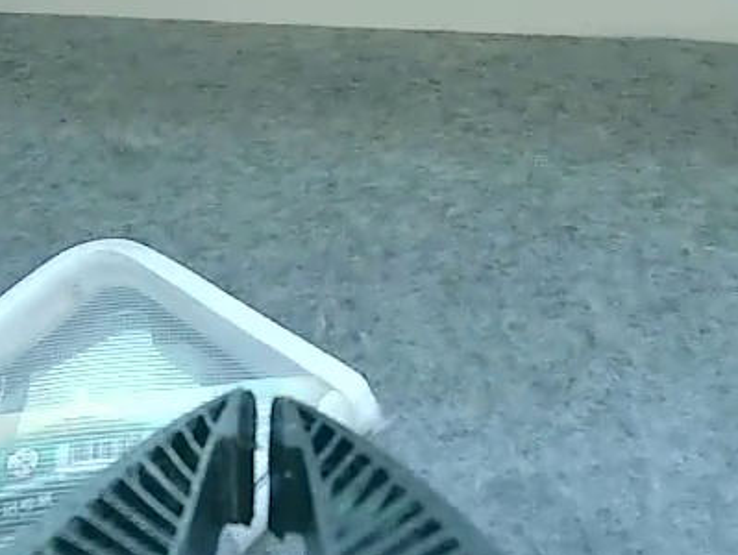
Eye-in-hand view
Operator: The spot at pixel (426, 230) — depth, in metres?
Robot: 0.351 m
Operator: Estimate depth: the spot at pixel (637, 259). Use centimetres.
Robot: 34.1 cm
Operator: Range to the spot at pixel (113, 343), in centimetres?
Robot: 29.9 cm
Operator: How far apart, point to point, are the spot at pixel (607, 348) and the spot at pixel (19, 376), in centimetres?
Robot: 20.8 cm
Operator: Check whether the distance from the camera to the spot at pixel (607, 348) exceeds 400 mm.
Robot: nope
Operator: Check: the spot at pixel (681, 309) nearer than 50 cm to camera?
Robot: yep
